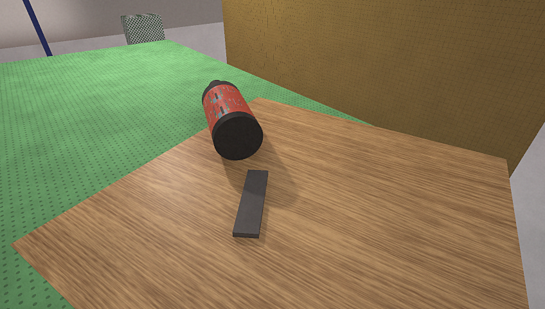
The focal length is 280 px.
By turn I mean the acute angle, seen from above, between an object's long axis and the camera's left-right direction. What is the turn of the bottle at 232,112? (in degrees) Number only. 72
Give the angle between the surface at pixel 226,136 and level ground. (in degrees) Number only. 90
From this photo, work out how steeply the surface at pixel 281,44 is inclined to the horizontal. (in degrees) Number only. 90
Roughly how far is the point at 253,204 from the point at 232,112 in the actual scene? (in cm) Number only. 12.3
